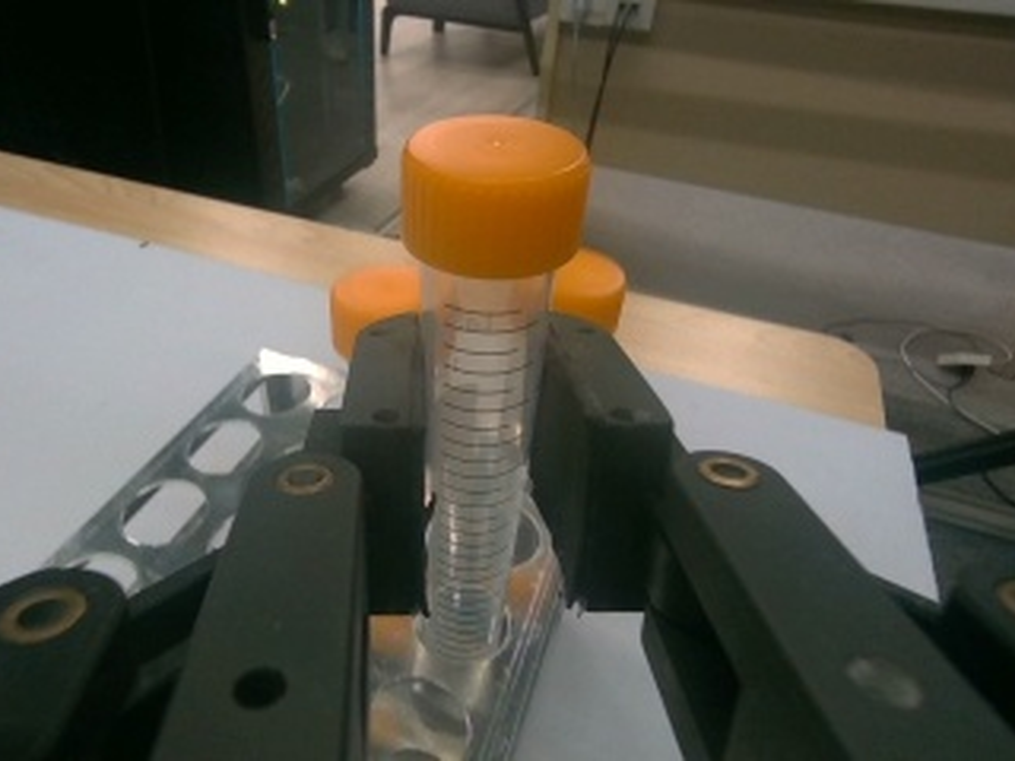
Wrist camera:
**Question:** Judging by the image, how wide do you think the orange cap at pixel (496, 169) is in inches? Just the number.
**Answer:** 0.7

**Question:** how far away is the orange cap at pixel (496, 169) from the camera in this shot
Report lengths in inches. Just the number.
**Answer:** 2.5

